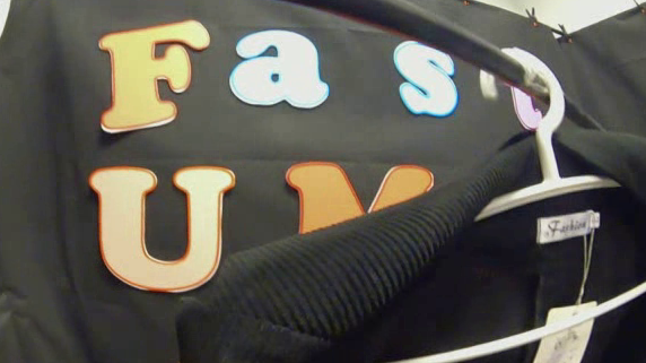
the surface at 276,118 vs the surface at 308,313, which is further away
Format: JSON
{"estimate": "surface at 276,118"}
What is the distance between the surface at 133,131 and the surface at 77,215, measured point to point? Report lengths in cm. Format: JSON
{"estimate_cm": 26.4}
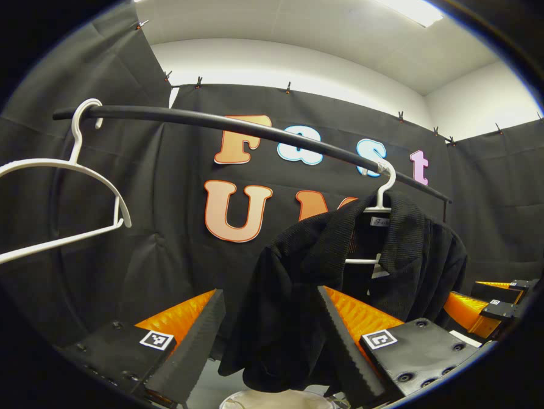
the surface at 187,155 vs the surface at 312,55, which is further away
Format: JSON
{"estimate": "surface at 312,55"}
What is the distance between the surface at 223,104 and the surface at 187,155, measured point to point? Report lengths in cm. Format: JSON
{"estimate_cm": 41.2}
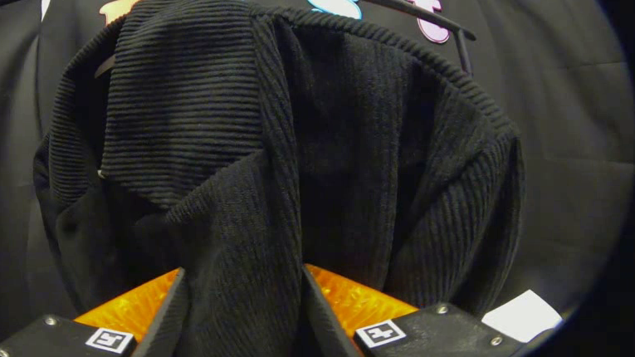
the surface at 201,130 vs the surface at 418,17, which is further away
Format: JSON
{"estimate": "surface at 418,17"}
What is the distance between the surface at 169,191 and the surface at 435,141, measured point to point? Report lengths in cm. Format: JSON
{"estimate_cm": 13.1}
